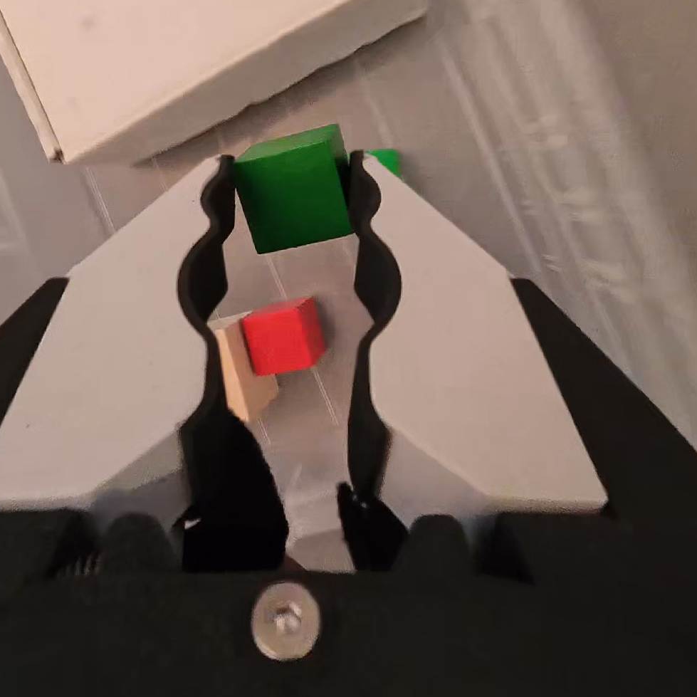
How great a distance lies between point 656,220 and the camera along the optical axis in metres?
0.134

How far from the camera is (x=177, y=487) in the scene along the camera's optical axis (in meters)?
0.074

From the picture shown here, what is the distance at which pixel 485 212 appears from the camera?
0.767 feet

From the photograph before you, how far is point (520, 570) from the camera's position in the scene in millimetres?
65

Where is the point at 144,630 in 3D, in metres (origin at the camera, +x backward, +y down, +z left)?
(-0.053, 0.023, 0.018)

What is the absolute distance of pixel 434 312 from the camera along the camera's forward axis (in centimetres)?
8.9

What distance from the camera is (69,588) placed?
55 mm

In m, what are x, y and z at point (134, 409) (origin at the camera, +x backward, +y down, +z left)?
(-0.073, 0.007, 0.027)

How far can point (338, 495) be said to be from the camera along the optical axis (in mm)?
276

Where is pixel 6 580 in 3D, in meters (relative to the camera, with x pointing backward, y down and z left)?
(-0.059, 0.021, 0.033)

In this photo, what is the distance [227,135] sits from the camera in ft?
0.789

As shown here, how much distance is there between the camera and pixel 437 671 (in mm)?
54
